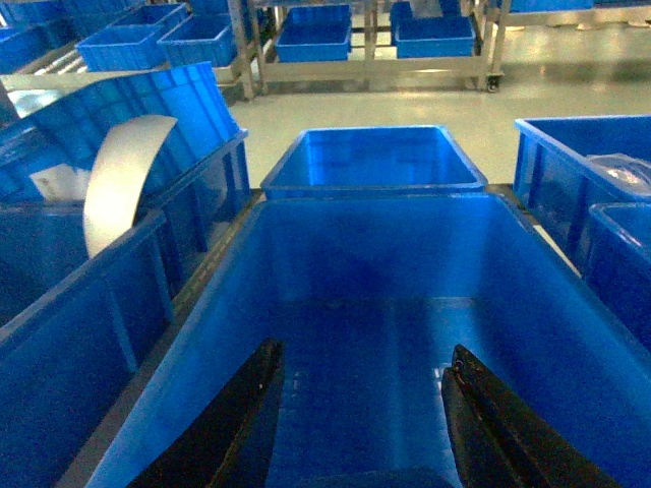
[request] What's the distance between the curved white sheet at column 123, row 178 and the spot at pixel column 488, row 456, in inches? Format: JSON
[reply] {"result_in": 20.6}
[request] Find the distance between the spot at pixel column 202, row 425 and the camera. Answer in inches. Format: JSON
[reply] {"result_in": 2.8}
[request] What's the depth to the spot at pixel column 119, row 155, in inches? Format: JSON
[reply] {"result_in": 19.8}
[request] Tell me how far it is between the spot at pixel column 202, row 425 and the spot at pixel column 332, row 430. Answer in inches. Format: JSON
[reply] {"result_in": 14.8}
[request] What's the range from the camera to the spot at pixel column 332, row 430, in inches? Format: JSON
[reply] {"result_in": 16.4}
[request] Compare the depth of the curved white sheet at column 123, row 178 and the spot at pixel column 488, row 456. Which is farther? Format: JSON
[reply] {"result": "curved white sheet at column 123, row 178"}
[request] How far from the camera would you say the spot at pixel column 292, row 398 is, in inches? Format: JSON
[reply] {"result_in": 17.9}
